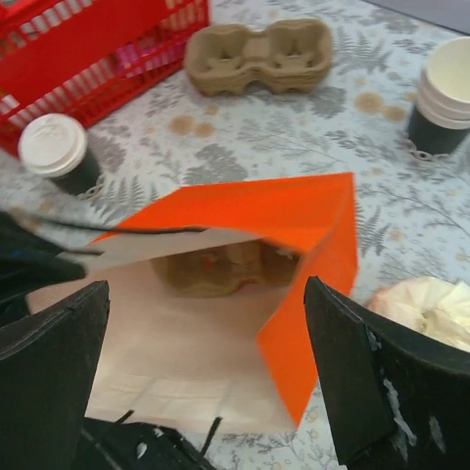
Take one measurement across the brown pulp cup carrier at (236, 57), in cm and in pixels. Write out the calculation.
Physical size ~ 21.5 cm
Edge pixels: (184, 59), (332, 54)
Apparent size = sqrt((332 - 184)**2 + (59 - 54)**2) = 148 px
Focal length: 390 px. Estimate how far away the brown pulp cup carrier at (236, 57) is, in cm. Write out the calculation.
Depth = focal length * physical size / apparent size = 390 * 21.5 / 148 = 56.7 cm
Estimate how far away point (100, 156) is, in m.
0.622
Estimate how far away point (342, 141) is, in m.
0.555
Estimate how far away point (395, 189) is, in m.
0.515
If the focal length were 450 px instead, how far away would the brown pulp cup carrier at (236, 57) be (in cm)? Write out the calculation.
Depth = focal length * physical size / apparent size = 450 * 21.5 / 148 = 65.4 cm
